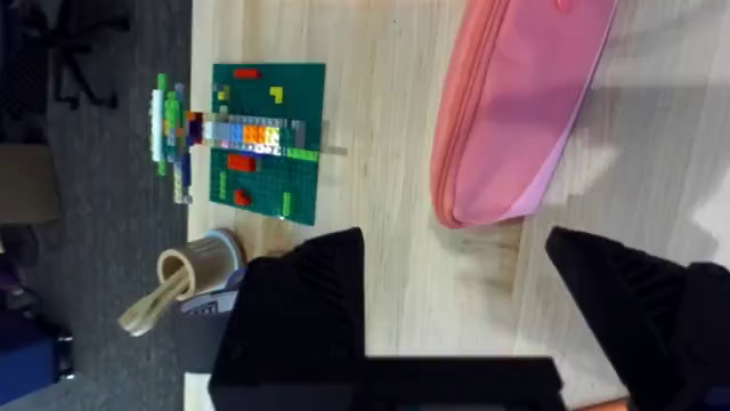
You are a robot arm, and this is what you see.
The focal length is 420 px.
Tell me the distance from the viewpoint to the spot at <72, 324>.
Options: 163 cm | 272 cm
272 cm
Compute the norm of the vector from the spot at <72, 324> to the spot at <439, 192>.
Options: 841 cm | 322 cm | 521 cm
322 cm
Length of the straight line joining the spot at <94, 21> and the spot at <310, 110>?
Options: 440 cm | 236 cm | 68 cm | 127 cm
236 cm
